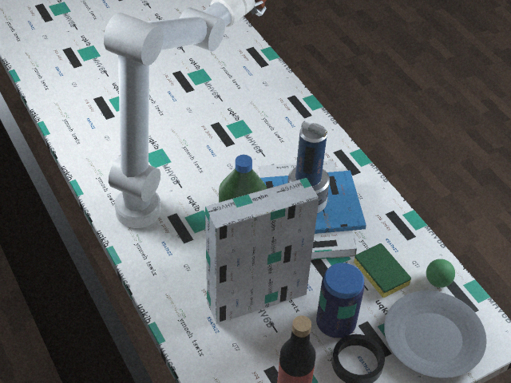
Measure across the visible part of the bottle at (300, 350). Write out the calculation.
Real size: about 5.5 cm
Edges: (281, 348), (314, 352)
Size in the image = sqrt((314 - 281)^2 + (352 - 348)^2) = 33 px
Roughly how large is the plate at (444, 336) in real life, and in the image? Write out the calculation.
Real size: about 18.9 cm
Edges: (386, 317), (484, 350)
Size in the image = sqrt((484 - 386)^2 + (350 - 317)^2) = 103 px
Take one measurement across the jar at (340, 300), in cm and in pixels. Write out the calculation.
Real size: about 7.5 cm
Edges: (319, 296), (360, 304)
Size in the image = sqrt((360 - 319)^2 + (304 - 296)^2) = 42 px
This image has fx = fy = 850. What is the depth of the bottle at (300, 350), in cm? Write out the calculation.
Distance from the camera = focal length * real size / size in the image = 850 * 5.5 / 33 = 141.7 cm
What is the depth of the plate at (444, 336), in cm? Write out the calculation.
Distance from the camera = focal length * real size / size in the image = 850 * 18.9 / 103 = 156.0 cm
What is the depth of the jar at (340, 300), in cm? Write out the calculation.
Distance from the camera = focal length * real size / size in the image = 850 * 7.5 / 42 = 151.8 cm
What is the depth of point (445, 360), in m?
1.58
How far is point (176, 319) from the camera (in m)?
1.62
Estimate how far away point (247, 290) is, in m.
1.58
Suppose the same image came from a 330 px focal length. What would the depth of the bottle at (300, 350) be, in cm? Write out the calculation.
Distance from the camera = focal length * real size / size in the image = 330 * 5.5 / 33 = 55.0 cm
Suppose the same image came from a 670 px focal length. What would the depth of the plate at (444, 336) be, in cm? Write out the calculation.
Distance from the camera = focal length * real size / size in the image = 670 * 18.9 / 103 = 122.9 cm
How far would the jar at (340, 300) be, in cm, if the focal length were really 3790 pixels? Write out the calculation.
Distance from the camera = focal length * real size / size in the image = 3790 * 7.5 / 42 = 676.8 cm
